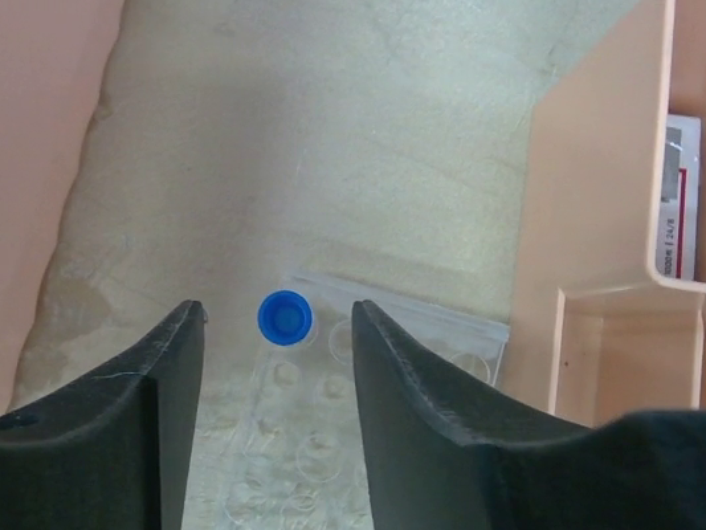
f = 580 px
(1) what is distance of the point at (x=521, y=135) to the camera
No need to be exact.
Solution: 24 cm
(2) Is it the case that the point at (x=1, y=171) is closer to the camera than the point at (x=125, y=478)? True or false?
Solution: false
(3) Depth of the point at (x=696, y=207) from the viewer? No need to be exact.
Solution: 22 cm
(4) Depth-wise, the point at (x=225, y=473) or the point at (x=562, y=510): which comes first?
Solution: the point at (x=562, y=510)
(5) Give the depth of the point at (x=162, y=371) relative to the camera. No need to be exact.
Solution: 9 cm
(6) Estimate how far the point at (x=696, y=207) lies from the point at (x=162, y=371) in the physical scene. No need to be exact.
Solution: 20 cm
